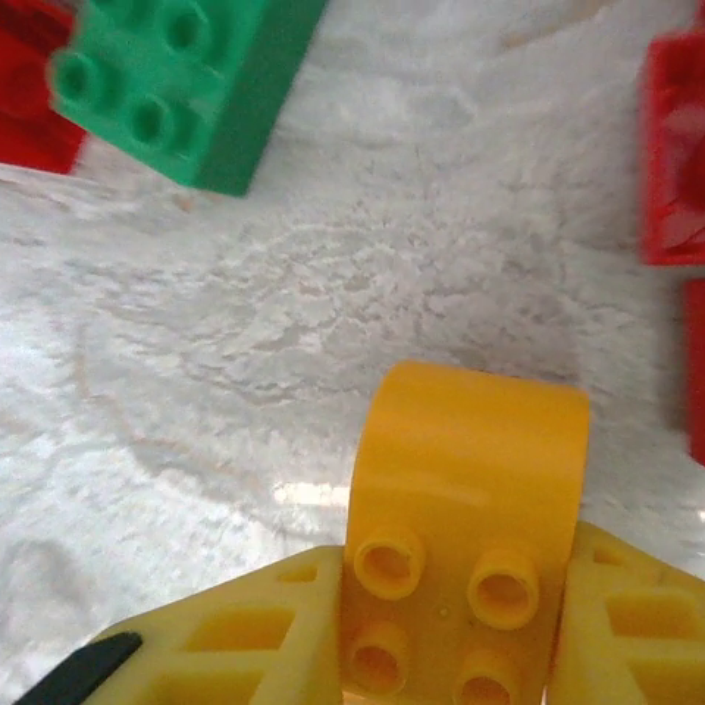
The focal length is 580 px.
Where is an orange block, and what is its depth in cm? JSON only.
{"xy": [467, 485], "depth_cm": 8.0}
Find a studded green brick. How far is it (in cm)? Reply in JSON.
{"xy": [182, 81], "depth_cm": 9.8}
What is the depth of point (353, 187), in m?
0.114
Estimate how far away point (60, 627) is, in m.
0.148
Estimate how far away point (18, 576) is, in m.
0.149
